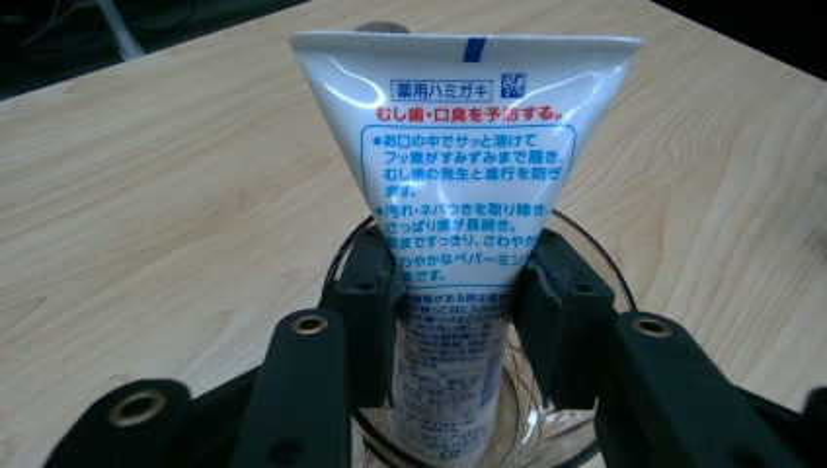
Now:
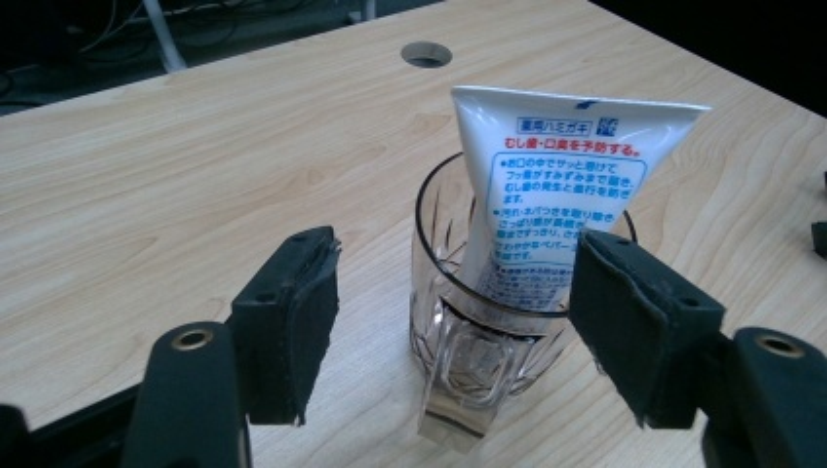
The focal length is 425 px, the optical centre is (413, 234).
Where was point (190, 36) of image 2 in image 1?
[146, 18]
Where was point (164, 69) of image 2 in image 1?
[120, 57]
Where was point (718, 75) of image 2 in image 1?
[717, 42]
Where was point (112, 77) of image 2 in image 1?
[63, 68]
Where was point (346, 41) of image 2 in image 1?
[287, 27]
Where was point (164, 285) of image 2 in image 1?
[52, 363]
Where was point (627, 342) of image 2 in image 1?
on the gripper
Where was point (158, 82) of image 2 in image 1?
[59, 91]
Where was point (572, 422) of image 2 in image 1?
out of view
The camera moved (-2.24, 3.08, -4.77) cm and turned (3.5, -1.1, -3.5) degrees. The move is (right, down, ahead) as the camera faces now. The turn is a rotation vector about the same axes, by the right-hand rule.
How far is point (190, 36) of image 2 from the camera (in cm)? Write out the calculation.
Same point in image 1: (146, 18)
Lens distortion: small
Without the rotation = (146, 18) rotated by (-3.5, 1.1, 3.5) degrees = (177, 37)
Shift in x = 177 - 190 = -13 px
Pixels from centre = 177 - 413 = -236 px
Depth = (focal length * move right - pixels from centre * move ahead) / shift = (425 * (-2.24) - (-236) * (-4.77)) / (-13) = (-952 - 1125.72) / (-13) = -2077.72 / (-13) = 159.8 cm
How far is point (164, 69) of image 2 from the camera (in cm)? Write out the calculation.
Same point in image 1: (120, 57)
Lens distortion: small
Without the rotation = (120, 57) rotated by (-3.5, 1.1, 3.5) degrees = (149, 72)
Shift in x = 149 - 164 = -15 px
Pixels from centre = 149 - 413 = -264 px
Depth = (focal length * move right - pixels from centre * move ahead) / shift = (425 * (-2.24) - (-264) * (-4.77)) / (-15) = (-952 - 1259.28) / (-15) = -2211.28 / (-15) = 147.4 cm
